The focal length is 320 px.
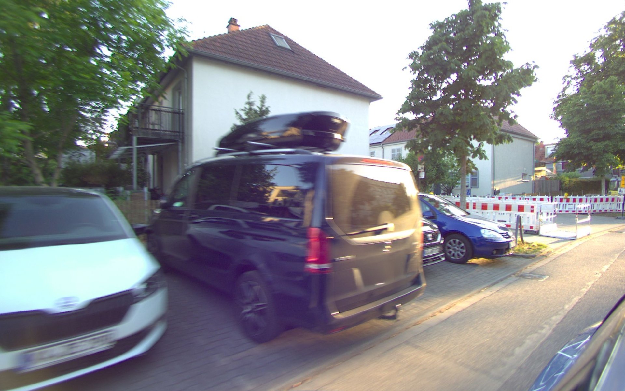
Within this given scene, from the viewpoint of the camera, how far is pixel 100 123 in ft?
37.9

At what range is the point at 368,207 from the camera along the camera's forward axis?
119 inches

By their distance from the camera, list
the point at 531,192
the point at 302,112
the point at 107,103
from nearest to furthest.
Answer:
the point at 302,112 < the point at 107,103 < the point at 531,192

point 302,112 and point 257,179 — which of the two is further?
point 302,112

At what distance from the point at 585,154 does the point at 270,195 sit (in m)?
24.0

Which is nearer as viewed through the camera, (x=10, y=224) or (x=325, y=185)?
(x=325, y=185)

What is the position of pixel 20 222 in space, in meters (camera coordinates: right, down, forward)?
(-3.91, 0.40, 4.39)

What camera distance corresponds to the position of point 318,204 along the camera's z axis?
2.74 meters

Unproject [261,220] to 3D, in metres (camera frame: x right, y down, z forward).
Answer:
(-0.46, 0.27, 3.21)

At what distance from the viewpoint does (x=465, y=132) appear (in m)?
9.09

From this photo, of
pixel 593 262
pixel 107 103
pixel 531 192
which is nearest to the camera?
pixel 593 262

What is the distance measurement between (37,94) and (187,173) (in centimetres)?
781

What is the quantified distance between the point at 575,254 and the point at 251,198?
850cm

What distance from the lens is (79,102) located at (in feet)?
28.6

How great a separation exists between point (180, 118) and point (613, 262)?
42.6ft

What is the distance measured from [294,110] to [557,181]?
110 feet

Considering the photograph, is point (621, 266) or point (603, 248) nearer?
point (621, 266)

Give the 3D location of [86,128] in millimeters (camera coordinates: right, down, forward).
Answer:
(-7743, -2114, 11260)

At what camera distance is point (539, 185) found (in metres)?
30.0

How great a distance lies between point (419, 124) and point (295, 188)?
27.8 feet

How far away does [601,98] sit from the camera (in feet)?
63.7

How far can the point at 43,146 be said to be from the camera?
10.3m

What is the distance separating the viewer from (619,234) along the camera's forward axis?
11.7 metres
